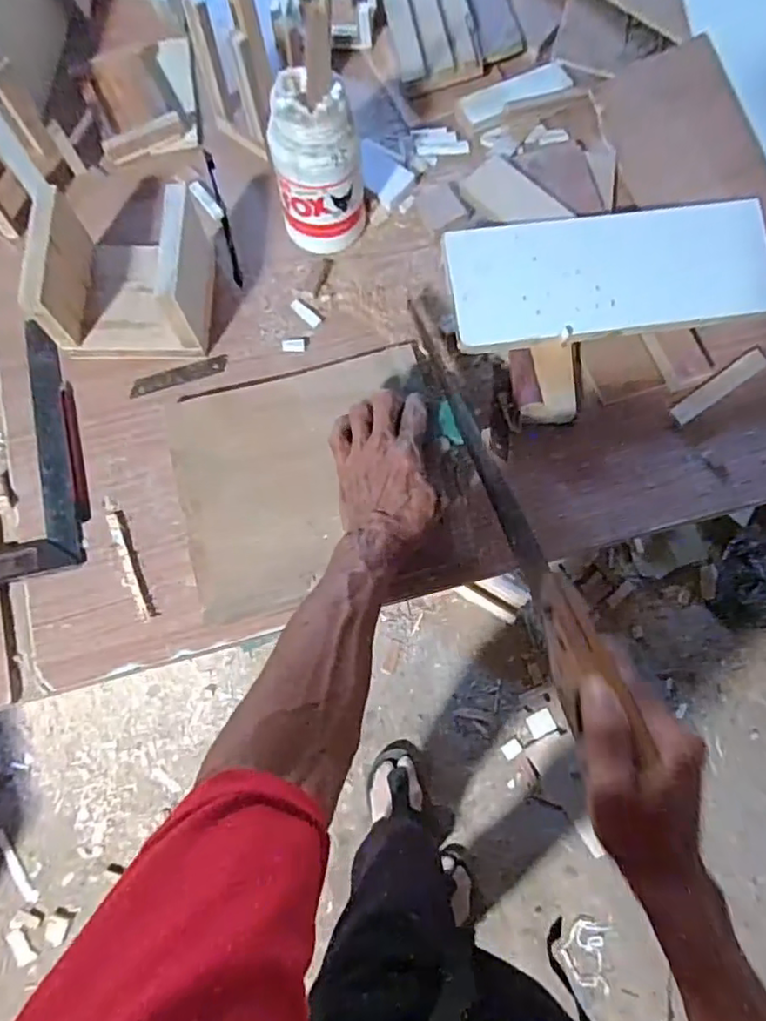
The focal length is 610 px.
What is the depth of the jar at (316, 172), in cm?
54.9
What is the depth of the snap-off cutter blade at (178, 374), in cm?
57.6
